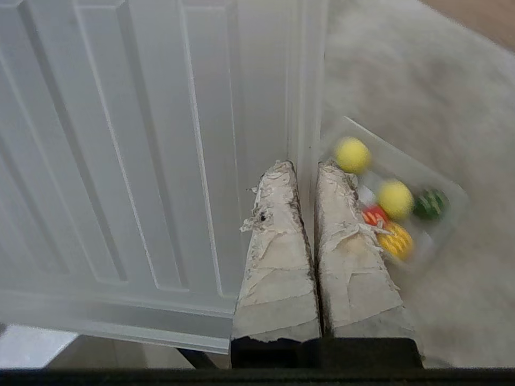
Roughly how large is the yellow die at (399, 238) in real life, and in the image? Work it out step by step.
Real span ≈ 4.9 cm
Edges: (387, 251), (407, 232)
Span in pixels = √((407 − 387)² + (251 − 232)²) = 28 px
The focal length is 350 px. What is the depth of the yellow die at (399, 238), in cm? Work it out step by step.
Distance = focal length × real span / span in pixels = 350 × 4.9 / 28 = 61.3 cm
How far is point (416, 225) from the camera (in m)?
0.672
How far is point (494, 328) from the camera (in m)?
0.602
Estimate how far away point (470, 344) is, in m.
0.597
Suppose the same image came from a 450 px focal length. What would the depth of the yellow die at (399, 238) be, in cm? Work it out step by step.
Distance = focal length × real span / span in pixels = 450 × 4.9 / 28 = 78.8 cm
